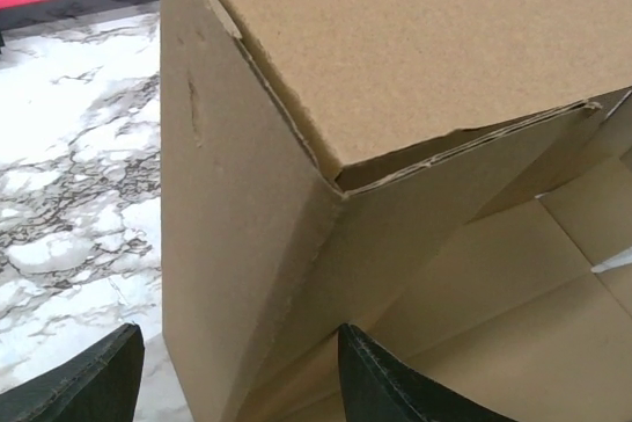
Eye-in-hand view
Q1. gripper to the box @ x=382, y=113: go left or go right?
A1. right

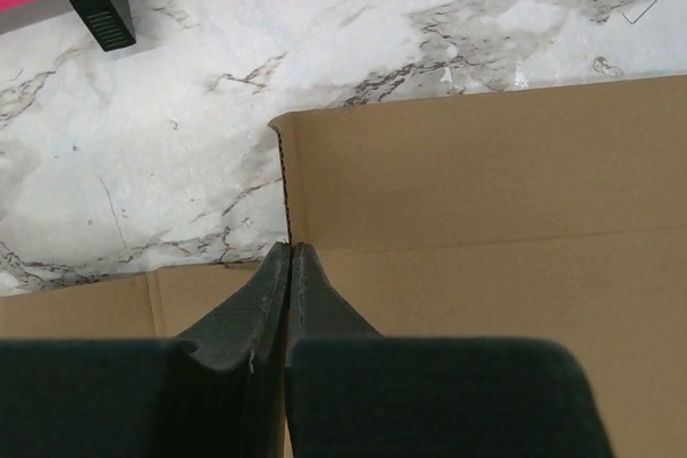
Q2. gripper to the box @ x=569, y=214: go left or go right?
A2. right

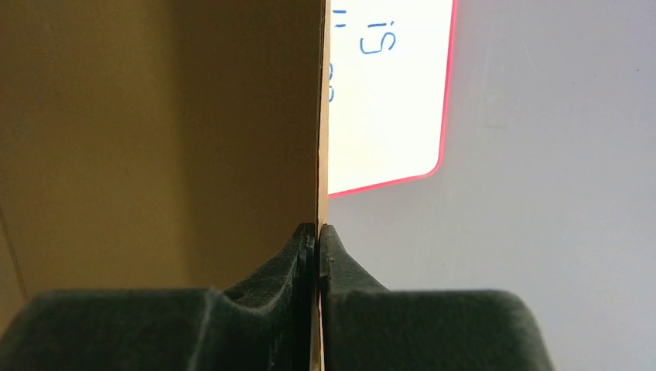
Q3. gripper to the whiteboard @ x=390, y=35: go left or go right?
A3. right

